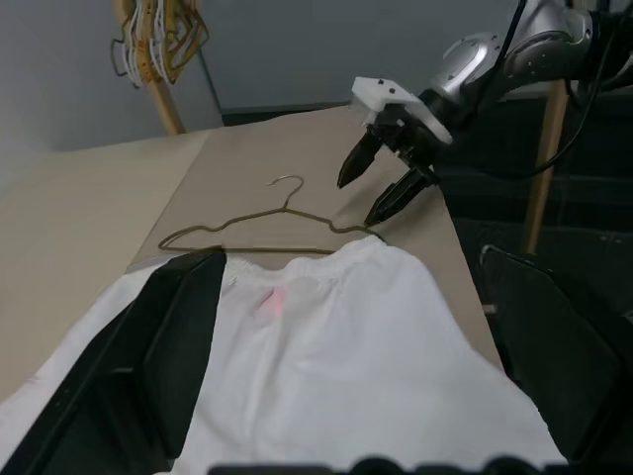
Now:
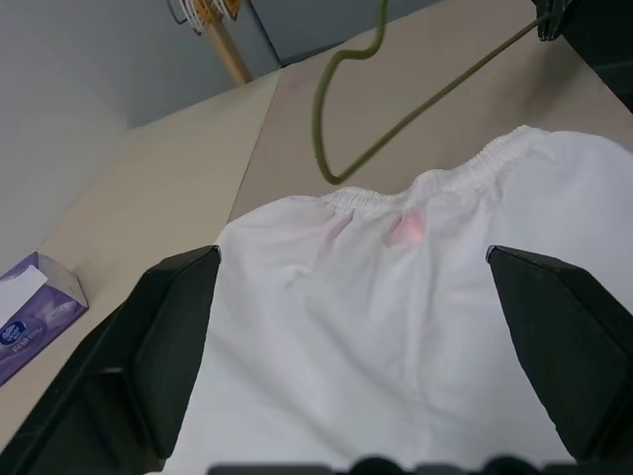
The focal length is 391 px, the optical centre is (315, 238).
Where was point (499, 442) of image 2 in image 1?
out of view
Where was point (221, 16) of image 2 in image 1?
[160, 78]
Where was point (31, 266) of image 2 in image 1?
out of view
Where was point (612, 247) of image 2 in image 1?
[406, 340]
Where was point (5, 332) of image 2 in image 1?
out of view
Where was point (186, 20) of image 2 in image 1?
[126, 73]
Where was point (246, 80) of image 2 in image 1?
[178, 132]
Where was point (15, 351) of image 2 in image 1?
out of view
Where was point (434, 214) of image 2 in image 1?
[295, 294]
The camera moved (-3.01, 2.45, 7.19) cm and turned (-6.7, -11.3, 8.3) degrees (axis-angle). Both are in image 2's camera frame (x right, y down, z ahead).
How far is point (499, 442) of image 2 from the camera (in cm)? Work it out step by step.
Same point in image 1: out of view, so can't triangulate
Estimated depth ≈ 18.4 cm
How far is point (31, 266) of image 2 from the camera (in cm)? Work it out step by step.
Same point in image 1: out of view, so can't triangulate
Estimated depth ≈ 42.9 cm
